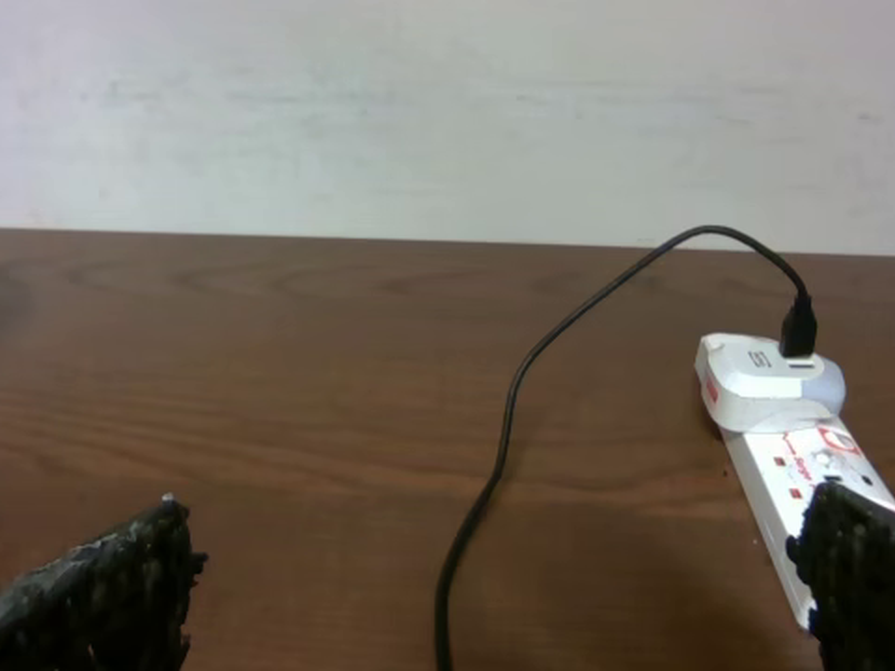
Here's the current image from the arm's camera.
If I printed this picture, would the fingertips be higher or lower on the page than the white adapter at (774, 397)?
Lower
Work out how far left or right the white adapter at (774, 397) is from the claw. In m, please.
Right 0.152 m
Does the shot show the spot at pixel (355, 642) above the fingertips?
No
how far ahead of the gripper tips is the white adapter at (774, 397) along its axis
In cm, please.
20.3 cm
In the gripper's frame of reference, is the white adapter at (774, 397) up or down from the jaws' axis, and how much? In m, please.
Down 0.091 m
